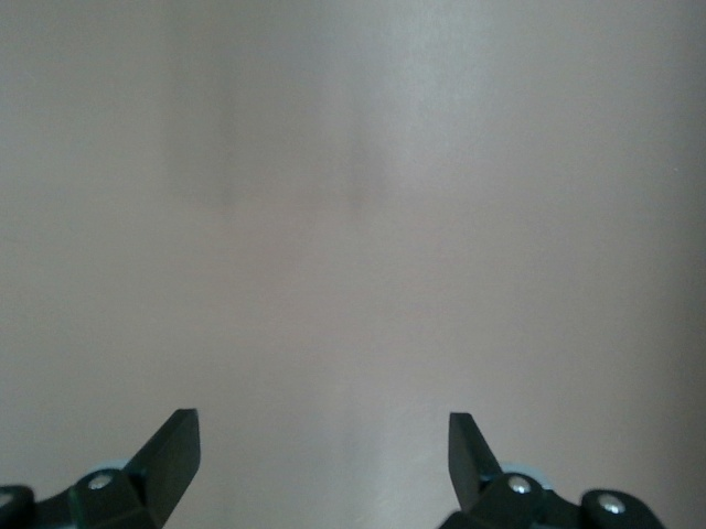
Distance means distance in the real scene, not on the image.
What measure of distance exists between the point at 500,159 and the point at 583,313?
0.448ft

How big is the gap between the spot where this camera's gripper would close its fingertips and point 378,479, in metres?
0.206

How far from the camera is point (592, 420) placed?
1.098 feet

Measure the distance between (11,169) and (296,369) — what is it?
0.881 feet

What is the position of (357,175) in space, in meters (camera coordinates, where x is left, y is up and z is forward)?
(-0.002, 0.069, 0.326)

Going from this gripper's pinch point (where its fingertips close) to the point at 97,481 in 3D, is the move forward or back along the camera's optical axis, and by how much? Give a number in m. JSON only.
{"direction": "back", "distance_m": 0.059}

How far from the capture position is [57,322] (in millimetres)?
330

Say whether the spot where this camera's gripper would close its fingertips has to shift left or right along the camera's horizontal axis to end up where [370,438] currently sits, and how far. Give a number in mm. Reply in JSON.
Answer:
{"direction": "right", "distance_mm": 22}

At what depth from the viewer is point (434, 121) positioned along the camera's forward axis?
325mm

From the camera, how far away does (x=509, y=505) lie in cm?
9.7

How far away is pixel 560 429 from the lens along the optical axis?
0.335m

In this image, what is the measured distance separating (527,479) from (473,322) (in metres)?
0.233

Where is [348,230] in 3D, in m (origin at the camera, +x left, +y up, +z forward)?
(0.006, 0.027, 0.328)

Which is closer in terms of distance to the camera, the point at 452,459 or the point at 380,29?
the point at 452,459

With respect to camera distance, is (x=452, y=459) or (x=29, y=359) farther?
(x=29, y=359)

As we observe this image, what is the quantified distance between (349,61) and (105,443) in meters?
0.354

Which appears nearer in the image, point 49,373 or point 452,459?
point 452,459

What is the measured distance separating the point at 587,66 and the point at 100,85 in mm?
372

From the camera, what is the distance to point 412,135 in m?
0.325

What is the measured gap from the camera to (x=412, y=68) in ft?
1.059

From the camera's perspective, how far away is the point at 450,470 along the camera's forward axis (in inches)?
5.70

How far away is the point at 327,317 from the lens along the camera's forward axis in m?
0.331

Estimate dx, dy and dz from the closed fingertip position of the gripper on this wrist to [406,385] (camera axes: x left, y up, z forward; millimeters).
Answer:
(-50, -33, 169)

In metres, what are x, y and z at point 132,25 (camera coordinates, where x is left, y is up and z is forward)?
(0.169, 0.183, 0.321)

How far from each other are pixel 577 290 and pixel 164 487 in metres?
0.312
